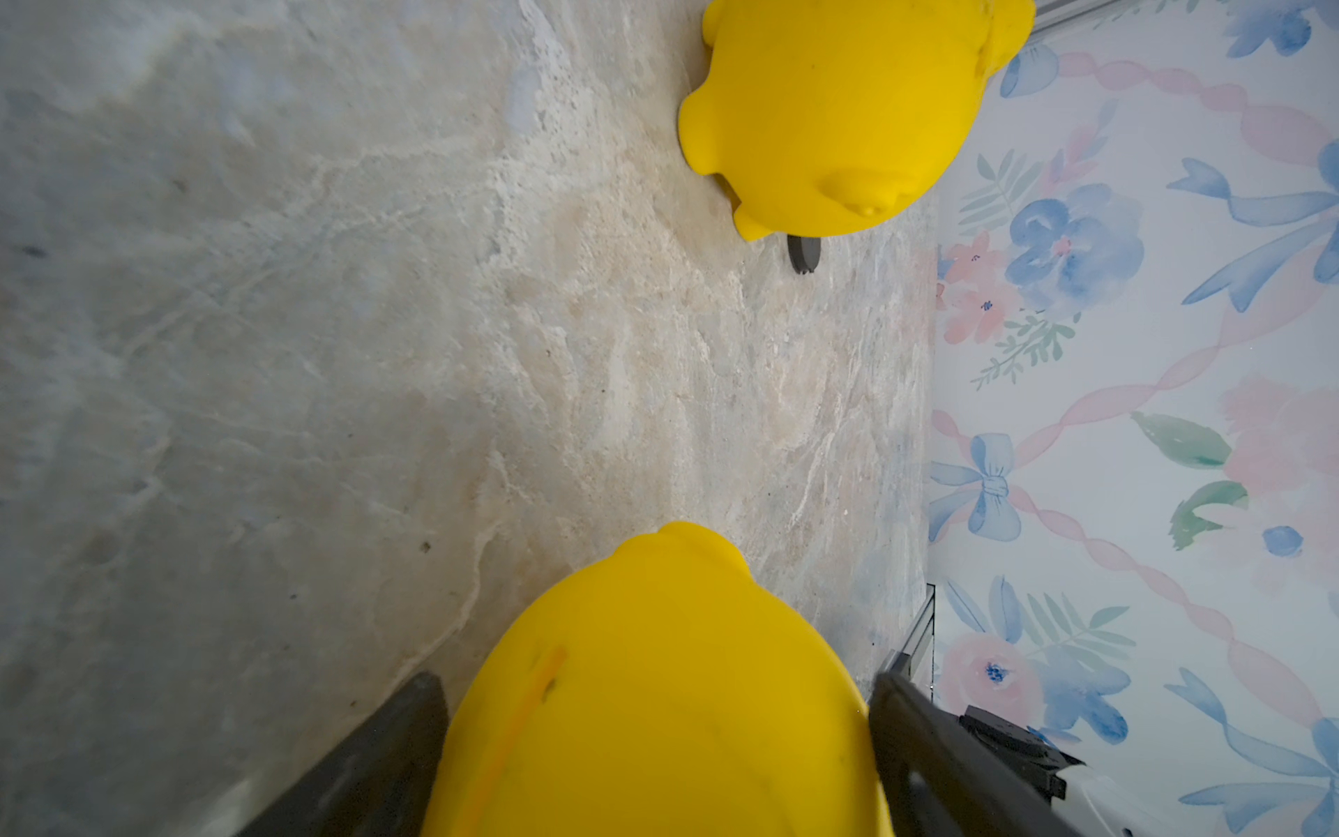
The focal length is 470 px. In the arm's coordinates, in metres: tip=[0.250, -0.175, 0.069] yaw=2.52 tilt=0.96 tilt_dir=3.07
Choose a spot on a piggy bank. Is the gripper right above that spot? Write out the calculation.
Piggy bank: pixel (834, 106)
Where the gripper would land: (500, 614)
Error right in the image ≈ 0.083 m
Error up in the image ≈ 0.145 m
Image right, in the arm's axes = (cos(yaw), sin(yaw)) = (cos(2.52), sin(2.52)) = (-0.813, 0.582)
Image up, in the arm's axes = (-sin(yaw), cos(yaw)) = (-0.582, -0.813)
Move = error right × image right + error up × image up = 0.083 × (-0.813, 0.582) + 0.145 × (-0.582, -0.813) = (-0.152, -0.070) m
Target = tip + move = (0.250, -0.175) + (-0.152, -0.070) = (0.098, -0.245) m
Distance to move = √((-0.152)² + (-0.070)²) = 0.167 m
Lined up (within 0.02 m)? 0.167 ≥ 0.02, so no
